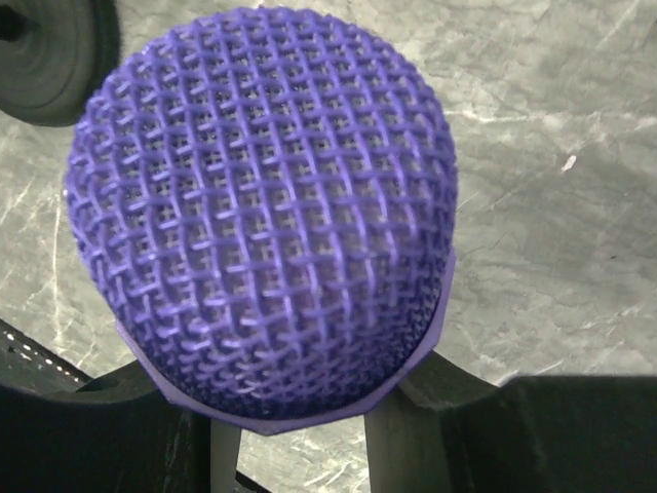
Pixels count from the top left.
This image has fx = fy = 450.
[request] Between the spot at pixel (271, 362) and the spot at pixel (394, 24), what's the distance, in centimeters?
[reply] 18.9 centimeters
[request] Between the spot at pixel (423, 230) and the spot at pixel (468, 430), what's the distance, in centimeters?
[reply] 2.7 centimeters
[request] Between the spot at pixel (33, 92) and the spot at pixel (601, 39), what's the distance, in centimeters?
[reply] 29.1 centimeters
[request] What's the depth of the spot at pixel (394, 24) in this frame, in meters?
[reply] 0.203 meters
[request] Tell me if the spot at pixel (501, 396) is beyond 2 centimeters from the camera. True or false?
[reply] true
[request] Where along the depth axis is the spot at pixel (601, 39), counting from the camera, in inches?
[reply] 7.2 inches
